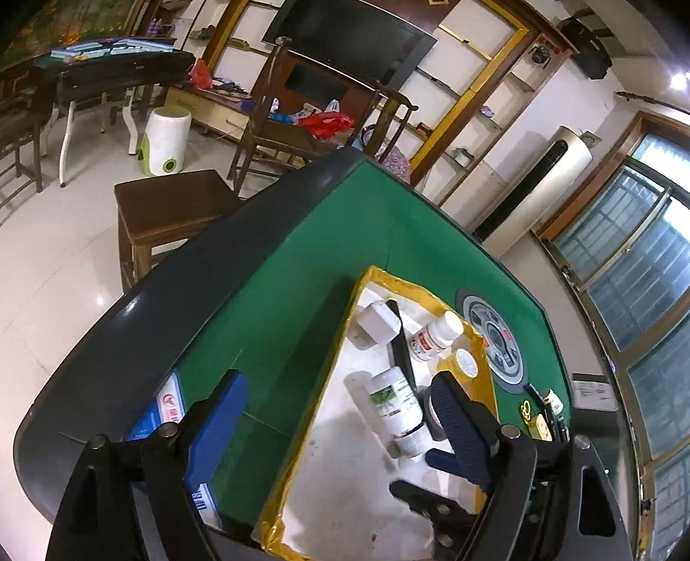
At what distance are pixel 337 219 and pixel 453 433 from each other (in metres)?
0.359

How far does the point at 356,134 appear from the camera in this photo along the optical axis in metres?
1.363

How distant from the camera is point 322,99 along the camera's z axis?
6.407 ft

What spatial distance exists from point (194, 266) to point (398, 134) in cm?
166.5

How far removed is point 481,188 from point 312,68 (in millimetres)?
1764

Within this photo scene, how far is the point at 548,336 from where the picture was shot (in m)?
0.694

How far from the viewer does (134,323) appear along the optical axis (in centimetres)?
15.3

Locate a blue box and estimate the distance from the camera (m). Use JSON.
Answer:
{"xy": [162, 406], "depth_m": 0.135}

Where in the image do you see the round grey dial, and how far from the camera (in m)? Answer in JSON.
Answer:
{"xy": [496, 338], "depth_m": 0.451}

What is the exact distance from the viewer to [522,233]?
184.6 centimetres

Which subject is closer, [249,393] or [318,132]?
[249,393]

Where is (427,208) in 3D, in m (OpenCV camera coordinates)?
(0.226, -0.201, 0.724)

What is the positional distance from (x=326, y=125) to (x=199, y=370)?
2051 mm

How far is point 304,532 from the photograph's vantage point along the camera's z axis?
12.0cm

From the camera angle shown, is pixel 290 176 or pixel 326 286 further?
pixel 290 176

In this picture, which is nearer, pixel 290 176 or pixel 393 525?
pixel 393 525

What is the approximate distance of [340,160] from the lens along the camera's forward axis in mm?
602

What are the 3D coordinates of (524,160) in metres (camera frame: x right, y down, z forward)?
(1.564, -1.074, 1.883)

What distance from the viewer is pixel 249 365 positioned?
0.628 feet
